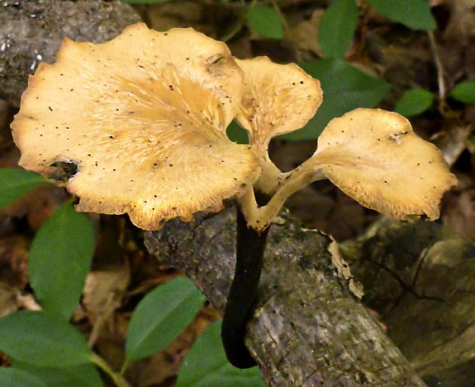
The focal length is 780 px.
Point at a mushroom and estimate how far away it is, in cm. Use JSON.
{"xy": [140, 125], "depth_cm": 21.8}
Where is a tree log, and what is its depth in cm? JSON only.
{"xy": [290, 305], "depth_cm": 25.5}
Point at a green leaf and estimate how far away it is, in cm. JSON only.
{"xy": [62, 261], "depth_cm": 30.4}
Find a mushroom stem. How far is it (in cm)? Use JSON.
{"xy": [243, 292], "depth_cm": 24.4}
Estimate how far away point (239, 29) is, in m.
0.431
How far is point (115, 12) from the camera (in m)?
0.334
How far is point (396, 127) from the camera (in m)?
0.237
